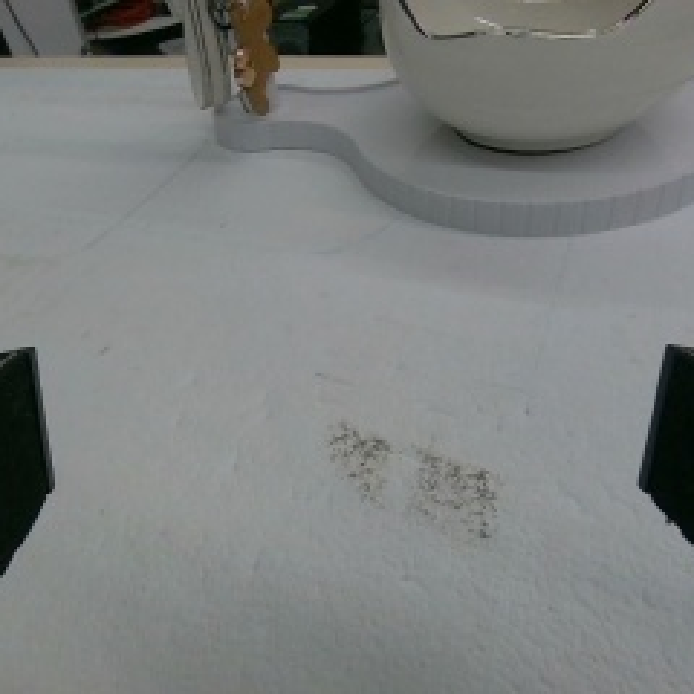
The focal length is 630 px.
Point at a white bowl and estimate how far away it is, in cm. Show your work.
Position in the image: (536, 73)
Opposite edges: (400, 75), (692, 75)
Size in the image = 692 - 400 = 292 px
Actual size: about 10.8 cm
Distance = focal length * actual size / size in the image = 630 * 10.8 / 292 = 23.3 cm
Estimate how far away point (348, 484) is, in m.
0.178
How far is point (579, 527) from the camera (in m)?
0.157
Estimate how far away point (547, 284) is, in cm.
22.6
